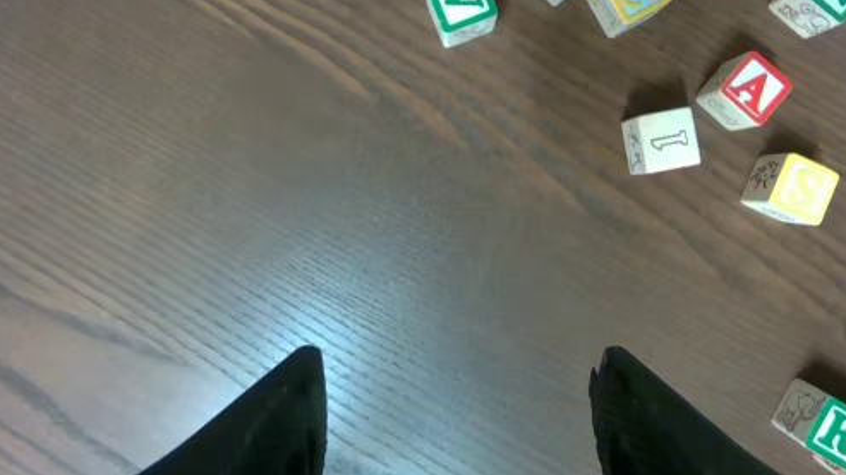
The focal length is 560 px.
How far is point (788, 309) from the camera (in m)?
0.317
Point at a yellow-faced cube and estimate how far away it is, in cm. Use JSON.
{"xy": [791, 184], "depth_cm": 28.7}
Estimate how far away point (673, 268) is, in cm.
31.7
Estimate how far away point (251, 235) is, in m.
0.315
